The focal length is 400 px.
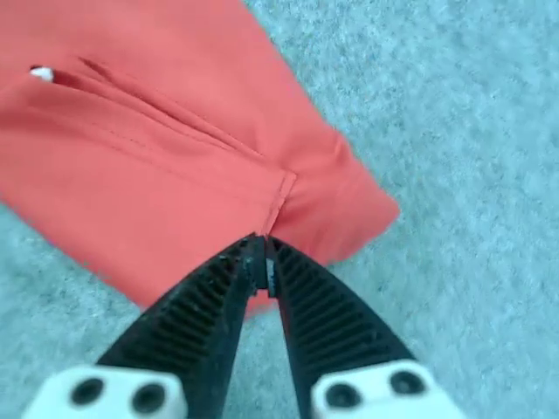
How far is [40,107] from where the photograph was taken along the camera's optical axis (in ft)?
0.515

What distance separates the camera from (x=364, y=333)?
9.0 centimetres

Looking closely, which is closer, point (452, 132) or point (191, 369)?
point (191, 369)

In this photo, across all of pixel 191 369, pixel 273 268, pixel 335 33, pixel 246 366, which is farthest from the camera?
pixel 246 366

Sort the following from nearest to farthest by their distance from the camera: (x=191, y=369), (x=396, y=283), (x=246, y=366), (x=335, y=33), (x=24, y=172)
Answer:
(x=191, y=369) < (x=24, y=172) < (x=335, y=33) < (x=246, y=366) < (x=396, y=283)

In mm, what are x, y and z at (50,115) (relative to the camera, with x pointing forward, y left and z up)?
(159, 90, 35)

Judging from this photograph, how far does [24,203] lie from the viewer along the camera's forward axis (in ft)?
0.536

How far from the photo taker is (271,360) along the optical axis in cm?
22.8

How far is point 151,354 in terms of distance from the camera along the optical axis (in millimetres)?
85

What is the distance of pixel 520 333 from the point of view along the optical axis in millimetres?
301

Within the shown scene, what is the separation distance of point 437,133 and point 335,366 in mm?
184

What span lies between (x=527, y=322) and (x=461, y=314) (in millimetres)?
72

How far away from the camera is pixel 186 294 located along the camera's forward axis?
103 mm

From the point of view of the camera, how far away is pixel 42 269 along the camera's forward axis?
0.175 m

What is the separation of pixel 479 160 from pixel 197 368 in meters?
0.225

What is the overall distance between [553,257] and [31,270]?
13.18 inches

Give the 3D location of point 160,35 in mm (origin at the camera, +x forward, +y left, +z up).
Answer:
(168, 48, 71)

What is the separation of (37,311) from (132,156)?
8.2 centimetres

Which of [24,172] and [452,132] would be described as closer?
[24,172]

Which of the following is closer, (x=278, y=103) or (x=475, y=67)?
(x=278, y=103)

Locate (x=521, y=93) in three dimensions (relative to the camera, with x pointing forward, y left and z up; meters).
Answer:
(0.244, -0.152, 0.068)

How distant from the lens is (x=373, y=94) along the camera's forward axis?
0.209 m

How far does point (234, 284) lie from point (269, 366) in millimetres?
139
